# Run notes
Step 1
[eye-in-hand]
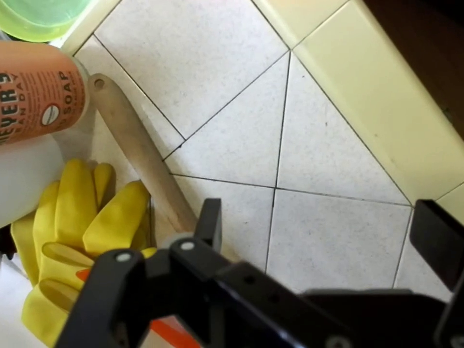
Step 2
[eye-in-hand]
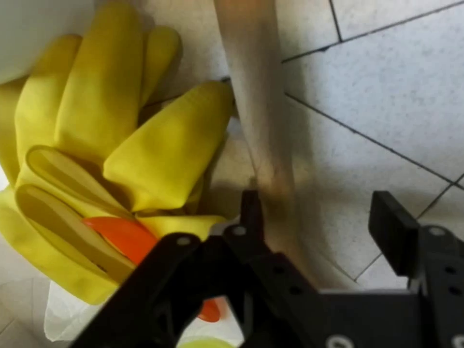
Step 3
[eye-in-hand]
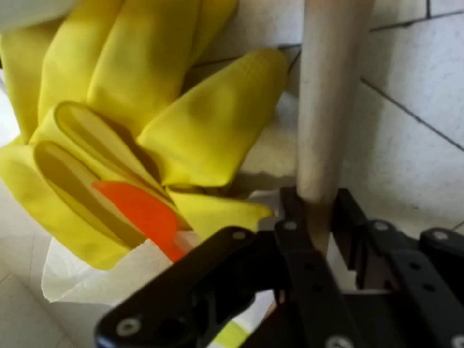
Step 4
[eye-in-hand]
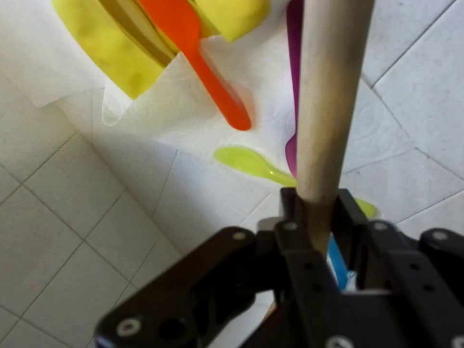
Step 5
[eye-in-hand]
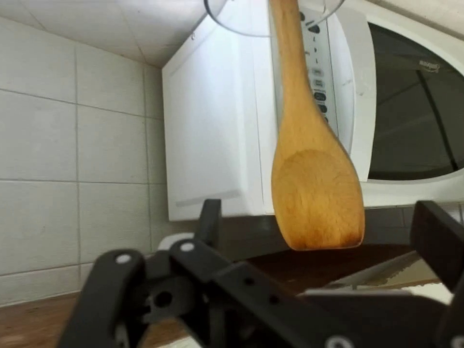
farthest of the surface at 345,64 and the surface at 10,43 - the surface at 10,43
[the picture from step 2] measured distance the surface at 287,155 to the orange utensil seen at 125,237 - 0.087 metres
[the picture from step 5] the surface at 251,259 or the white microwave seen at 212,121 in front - the white microwave seen at 212,121
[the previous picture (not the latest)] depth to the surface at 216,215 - 0.466 metres
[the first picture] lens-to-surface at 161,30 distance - 0.269 metres
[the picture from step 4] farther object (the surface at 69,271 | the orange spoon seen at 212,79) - the surface at 69,271
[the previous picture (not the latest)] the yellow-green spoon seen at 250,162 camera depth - 0.351 metres
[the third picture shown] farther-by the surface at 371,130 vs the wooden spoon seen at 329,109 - 0.028 metres
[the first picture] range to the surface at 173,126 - 0.291 metres
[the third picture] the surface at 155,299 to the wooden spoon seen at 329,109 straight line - 0.085 metres
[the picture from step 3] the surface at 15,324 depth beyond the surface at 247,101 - 0.250 metres
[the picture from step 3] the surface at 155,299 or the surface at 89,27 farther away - the surface at 89,27
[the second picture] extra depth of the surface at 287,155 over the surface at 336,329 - 0.095 metres
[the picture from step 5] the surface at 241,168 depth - 0.357 metres
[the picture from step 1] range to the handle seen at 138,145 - 0.284 metres
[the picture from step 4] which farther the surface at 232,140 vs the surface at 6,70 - the surface at 6,70
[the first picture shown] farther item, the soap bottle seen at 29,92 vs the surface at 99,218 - the surface at 99,218
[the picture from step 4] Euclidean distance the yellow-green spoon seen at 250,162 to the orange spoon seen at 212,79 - 0.112 metres
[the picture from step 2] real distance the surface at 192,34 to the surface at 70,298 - 0.227 metres
